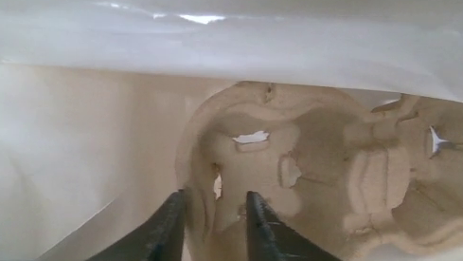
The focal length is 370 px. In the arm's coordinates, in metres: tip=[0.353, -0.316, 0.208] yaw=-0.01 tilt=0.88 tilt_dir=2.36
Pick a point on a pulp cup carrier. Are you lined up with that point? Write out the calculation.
Pulp cup carrier: pixel (339, 177)
Where the gripper would land if lowered straight down: (214, 199)
Gap right in the picture ≈ 0.040 m
Gap up in the picture ≈ 0.011 m
Picture right, in the arm's axes = (cos(yaw), sin(yaw)) = (cos(-0.01), sin(-0.01)) = (1.000, -0.010)
Picture up, in the arm's axes = (-sin(yaw), cos(yaw)) = (0.010, 1.000)
Move = gap right · picture right + gap up · picture up = 0.040 · (1.000, -0.010) + 0.011 · (0.010, 1.000) = (0.040, 0.011) m
New position = tip + move = (0.353, -0.316) + (0.040, 0.011) = (0.393, -0.305) m
Distance to move = √(0.040² + 0.011²) = 0.041 m
Lined up (within 0.02 m)? 0.041 ≥ 0.02, so no
